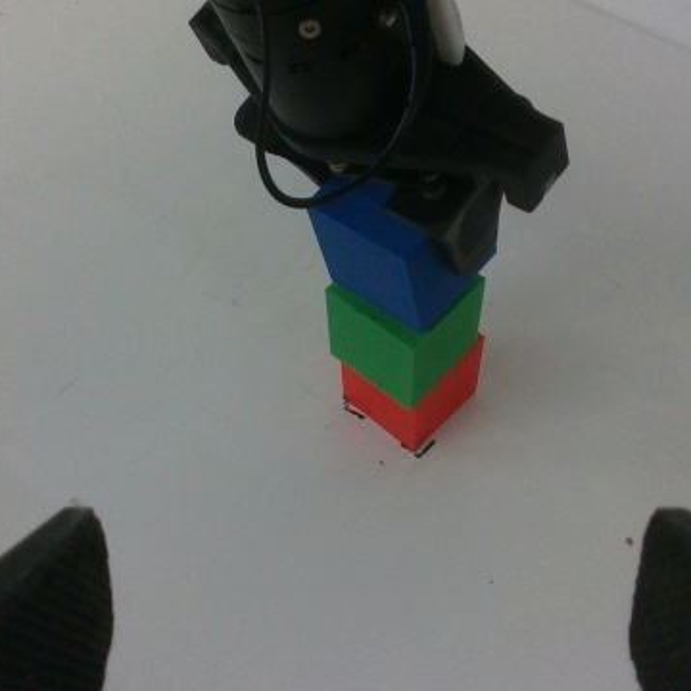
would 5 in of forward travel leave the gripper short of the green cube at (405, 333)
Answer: Yes
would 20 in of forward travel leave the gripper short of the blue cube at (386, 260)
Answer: No
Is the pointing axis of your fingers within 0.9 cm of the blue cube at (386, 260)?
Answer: No
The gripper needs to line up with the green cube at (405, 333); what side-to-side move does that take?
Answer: I'd say 0.027 m right.
